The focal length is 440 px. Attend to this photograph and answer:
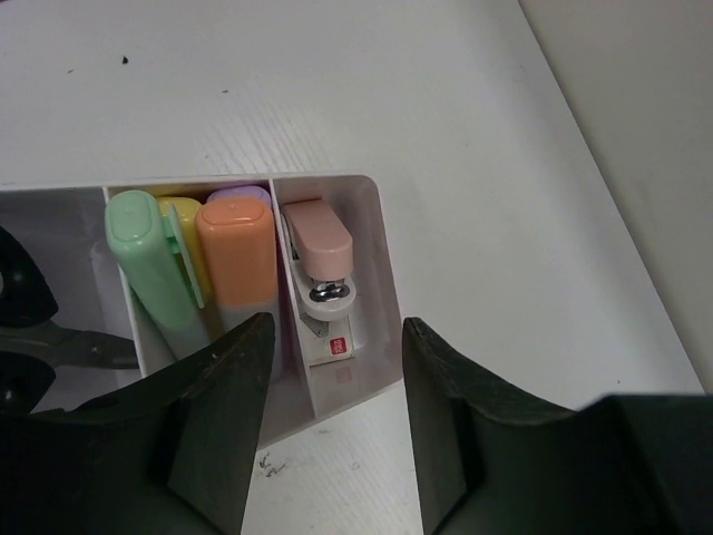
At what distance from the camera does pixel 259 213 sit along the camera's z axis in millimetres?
135

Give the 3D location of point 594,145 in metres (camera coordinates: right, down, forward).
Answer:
(0.163, -0.087, 0.290)

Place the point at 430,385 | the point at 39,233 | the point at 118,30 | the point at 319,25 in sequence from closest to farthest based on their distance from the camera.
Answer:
the point at 430,385, the point at 39,233, the point at 118,30, the point at 319,25

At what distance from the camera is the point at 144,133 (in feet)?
0.768

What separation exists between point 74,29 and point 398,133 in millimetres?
184

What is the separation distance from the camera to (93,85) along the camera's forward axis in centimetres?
22.9

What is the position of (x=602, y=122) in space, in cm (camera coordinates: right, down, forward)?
(16.0, -9.8, 27.6)

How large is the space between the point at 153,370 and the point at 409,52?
0.234m

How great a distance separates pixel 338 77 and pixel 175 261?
178mm

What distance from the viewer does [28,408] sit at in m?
0.124

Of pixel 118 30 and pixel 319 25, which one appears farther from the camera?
pixel 319 25

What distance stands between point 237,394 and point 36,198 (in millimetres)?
79

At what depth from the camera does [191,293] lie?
140mm

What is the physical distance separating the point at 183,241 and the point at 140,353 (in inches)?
1.47

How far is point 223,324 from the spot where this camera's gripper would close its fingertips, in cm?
4.7

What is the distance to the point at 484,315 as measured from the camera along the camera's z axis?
0.913 ft

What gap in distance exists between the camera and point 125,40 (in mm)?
232

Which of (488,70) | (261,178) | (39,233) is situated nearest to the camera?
(39,233)

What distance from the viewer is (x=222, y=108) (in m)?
0.243

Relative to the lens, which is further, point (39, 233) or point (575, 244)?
point (575, 244)

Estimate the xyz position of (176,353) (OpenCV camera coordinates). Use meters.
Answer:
(-0.063, 0.028, 0.155)

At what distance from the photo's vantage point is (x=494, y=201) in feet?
0.916

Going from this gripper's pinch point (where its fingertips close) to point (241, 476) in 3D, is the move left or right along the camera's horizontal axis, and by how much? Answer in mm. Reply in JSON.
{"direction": "left", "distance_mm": 23}

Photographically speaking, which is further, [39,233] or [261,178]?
[261,178]

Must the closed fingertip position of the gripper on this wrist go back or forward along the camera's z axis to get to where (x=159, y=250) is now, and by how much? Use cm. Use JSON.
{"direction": "back", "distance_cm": 3.2}

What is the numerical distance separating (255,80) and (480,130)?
14.2cm

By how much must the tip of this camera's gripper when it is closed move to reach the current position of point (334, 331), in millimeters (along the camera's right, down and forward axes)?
(-4, 14, 89)
